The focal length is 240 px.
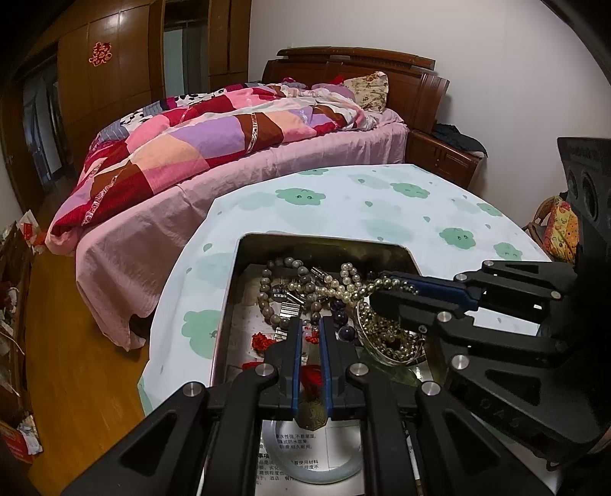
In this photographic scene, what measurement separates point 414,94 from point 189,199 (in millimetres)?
1647

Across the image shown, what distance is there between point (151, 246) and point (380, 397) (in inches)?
28.71

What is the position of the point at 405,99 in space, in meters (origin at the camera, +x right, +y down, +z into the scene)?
(0.715, -1.201, 1.312)

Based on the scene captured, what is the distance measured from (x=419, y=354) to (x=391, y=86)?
190.6 centimetres

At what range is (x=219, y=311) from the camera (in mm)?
182

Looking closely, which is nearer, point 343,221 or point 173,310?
point 173,310

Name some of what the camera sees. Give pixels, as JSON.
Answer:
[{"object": "red knotted cord", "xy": [311, 376]}]

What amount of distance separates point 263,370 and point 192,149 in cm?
77.1

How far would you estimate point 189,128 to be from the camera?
0.655 metres

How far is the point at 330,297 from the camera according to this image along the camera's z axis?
0.617ft

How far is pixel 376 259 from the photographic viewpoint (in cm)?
21.0

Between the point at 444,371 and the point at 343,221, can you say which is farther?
the point at 343,221

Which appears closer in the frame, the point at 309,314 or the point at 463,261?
the point at 309,314

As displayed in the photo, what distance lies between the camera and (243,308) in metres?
0.184

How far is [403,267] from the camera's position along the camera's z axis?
0.204m

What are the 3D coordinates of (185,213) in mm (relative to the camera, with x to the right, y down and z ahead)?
(-373, -150, 633)

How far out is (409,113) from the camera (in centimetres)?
134.5

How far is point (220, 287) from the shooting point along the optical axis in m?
0.199
